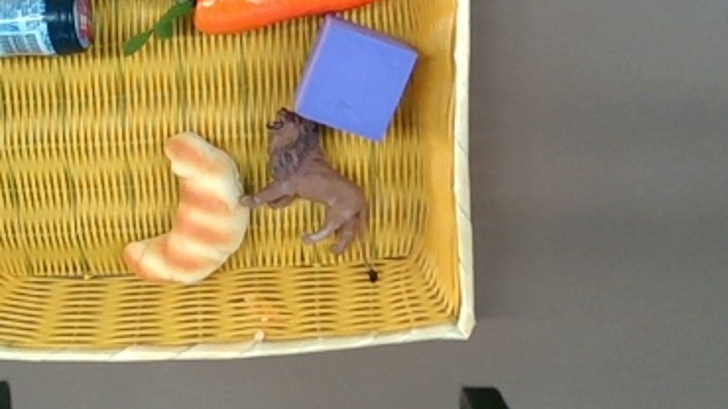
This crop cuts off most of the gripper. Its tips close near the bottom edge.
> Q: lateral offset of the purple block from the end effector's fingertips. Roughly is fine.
About 0.05m right, I think.
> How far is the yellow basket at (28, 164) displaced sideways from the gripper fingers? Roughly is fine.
0.18m left, roughly.
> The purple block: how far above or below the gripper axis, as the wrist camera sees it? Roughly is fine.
Around 0.06m up, I think.
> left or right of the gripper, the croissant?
Left for the croissant.
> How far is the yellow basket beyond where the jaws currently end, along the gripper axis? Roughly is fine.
Approx. 0.40m.
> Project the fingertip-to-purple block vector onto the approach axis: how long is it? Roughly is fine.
Roughly 0.32m ahead of the tips.
